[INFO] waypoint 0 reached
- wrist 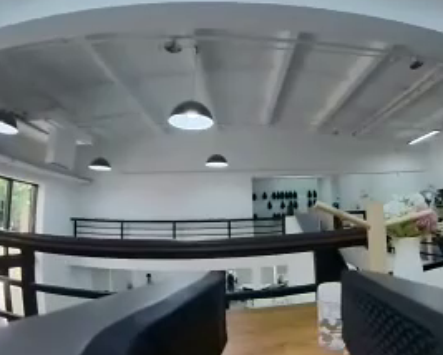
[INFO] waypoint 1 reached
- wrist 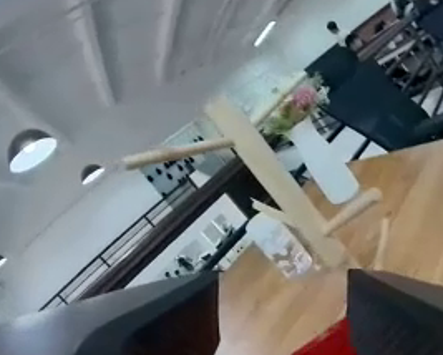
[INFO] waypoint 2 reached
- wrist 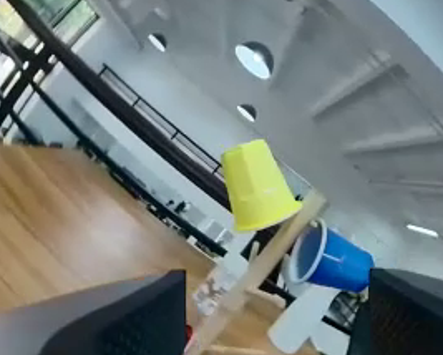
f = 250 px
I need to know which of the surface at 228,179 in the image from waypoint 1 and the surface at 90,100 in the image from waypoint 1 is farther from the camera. the surface at 90,100 in the image from waypoint 1
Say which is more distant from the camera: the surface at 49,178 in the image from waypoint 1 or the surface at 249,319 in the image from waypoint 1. the surface at 49,178 in the image from waypoint 1
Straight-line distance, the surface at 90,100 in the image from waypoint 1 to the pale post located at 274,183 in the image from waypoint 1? 19.7 feet
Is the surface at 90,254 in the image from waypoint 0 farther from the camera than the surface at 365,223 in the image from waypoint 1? yep
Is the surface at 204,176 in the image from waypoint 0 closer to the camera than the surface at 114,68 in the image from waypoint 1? nope
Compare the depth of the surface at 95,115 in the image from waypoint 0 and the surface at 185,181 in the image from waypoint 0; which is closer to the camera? the surface at 95,115 in the image from waypoint 0
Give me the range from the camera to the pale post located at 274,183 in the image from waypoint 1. 0.5 feet
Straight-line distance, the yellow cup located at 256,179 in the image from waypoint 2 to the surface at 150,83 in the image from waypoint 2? 23.6 feet
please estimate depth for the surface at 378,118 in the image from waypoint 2 13.6 feet
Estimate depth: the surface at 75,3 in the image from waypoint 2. 15.5 feet
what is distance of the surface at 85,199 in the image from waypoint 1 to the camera 19.9 feet
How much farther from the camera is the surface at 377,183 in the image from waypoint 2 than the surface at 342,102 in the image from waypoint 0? 4.9 feet
